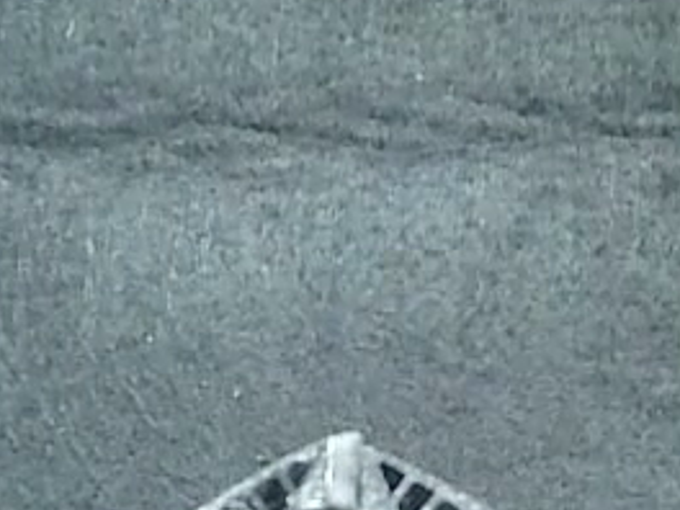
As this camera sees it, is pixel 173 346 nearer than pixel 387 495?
No

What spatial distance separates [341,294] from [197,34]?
0.054 m

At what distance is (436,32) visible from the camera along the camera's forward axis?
19.8 cm

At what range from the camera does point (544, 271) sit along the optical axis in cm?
17.9

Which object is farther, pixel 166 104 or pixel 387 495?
pixel 166 104

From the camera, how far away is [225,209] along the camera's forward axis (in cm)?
18.9

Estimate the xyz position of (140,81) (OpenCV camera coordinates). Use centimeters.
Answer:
(-3.3, -2.9, 20.0)

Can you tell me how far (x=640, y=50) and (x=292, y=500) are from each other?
0.110m

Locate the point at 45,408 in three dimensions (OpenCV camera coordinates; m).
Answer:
(-0.043, 0.023, 0.178)

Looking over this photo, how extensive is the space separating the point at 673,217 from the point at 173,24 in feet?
0.295

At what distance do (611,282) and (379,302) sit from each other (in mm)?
36

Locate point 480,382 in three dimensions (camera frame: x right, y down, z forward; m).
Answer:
(0.021, 0.019, 0.173)

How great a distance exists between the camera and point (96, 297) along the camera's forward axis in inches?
7.27

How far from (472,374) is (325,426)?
0.023m

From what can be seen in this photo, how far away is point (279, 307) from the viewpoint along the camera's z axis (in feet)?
0.593

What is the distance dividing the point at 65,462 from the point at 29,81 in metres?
0.066

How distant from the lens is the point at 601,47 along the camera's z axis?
0.635 ft

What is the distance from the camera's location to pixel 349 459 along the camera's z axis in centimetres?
12.3

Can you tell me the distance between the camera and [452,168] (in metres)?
0.187

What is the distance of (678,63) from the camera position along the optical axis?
19.1 cm
